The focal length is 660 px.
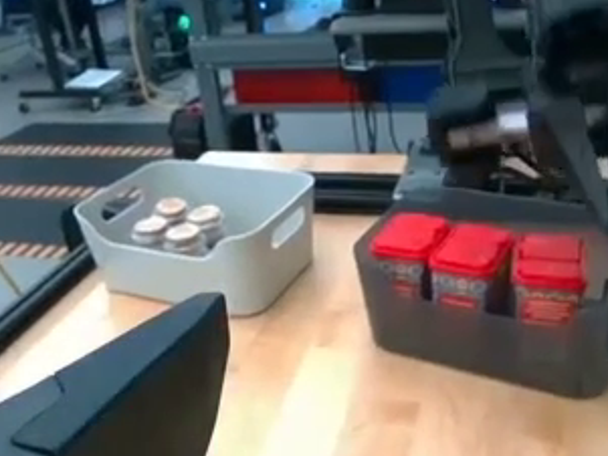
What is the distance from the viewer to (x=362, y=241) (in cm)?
49.6

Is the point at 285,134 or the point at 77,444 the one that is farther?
the point at 285,134

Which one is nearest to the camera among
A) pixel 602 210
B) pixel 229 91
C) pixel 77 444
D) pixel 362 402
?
pixel 77 444

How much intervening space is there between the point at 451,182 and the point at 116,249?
0.995 ft

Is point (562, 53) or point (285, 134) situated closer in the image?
point (562, 53)

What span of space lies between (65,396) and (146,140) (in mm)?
3782

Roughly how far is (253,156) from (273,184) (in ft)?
0.938

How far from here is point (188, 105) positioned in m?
2.790

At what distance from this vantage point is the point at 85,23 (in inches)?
187.46

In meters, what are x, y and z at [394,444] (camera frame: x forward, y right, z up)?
(0.417, 0.058, -0.138)

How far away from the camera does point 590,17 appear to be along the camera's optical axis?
0.331 m

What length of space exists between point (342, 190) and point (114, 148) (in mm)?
3133

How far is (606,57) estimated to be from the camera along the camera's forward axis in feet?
1.150

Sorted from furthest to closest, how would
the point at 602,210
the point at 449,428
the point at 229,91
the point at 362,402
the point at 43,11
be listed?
1. the point at 43,11
2. the point at 229,91
3. the point at 362,402
4. the point at 449,428
5. the point at 602,210

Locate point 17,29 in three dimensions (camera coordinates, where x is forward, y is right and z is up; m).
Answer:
(5.750, -2.461, 1.715)

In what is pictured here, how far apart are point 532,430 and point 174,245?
32.6 cm

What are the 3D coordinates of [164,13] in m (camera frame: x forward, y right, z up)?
(4.859, -1.020, 1.585)

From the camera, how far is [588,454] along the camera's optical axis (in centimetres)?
39.0

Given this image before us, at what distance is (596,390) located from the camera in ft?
1.409

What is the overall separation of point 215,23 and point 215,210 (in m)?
2.161

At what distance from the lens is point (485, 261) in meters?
0.440

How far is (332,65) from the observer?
7.636 ft

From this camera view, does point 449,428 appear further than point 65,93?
No
